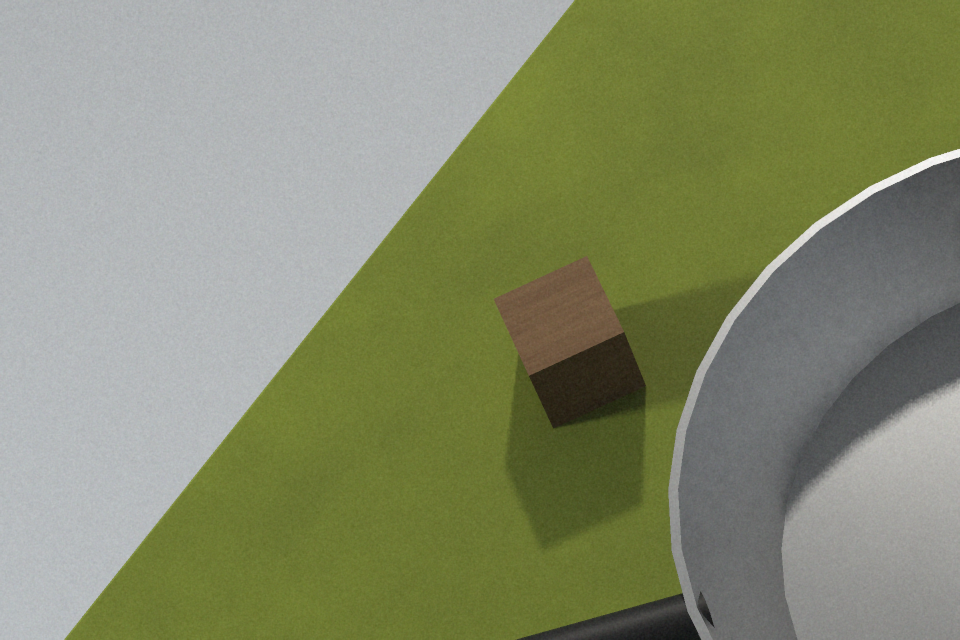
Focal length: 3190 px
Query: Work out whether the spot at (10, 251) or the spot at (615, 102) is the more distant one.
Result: the spot at (10, 251)
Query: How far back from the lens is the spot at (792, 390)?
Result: 99.3 centimetres
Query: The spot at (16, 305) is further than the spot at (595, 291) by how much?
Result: 103.9 centimetres
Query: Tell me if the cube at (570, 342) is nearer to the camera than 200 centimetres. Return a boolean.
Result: true
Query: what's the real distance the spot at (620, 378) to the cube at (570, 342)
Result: 2.5 centimetres
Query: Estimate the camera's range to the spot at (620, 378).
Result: 102.1 centimetres
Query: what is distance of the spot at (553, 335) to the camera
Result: 100.8 centimetres
